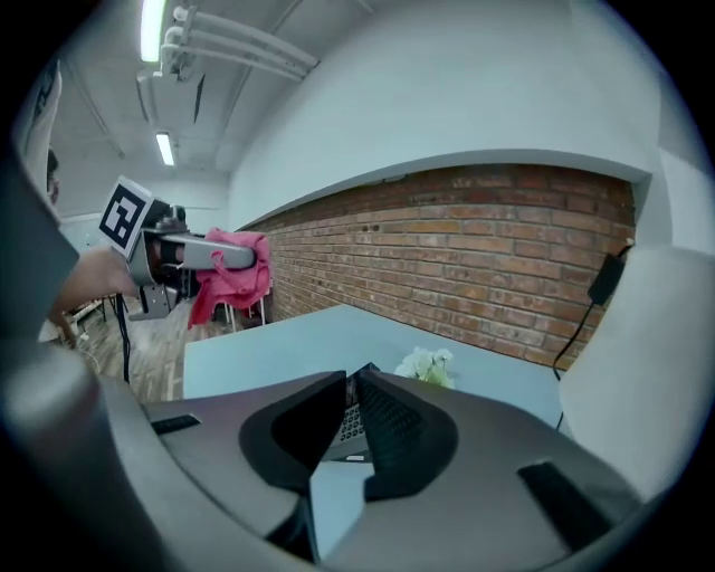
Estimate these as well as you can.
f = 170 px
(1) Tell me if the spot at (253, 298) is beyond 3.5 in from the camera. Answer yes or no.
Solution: Yes.
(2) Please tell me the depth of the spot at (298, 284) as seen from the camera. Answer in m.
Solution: The spot at (298, 284) sits about 1.345 m away.
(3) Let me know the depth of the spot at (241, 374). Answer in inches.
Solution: Its depth is about 14.4 in.
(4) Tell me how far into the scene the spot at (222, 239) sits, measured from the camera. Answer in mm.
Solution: 158 mm from the camera.
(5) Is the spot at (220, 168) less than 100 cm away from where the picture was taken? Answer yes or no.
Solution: No.
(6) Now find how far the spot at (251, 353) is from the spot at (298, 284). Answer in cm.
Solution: That's roughly 92.6 cm.
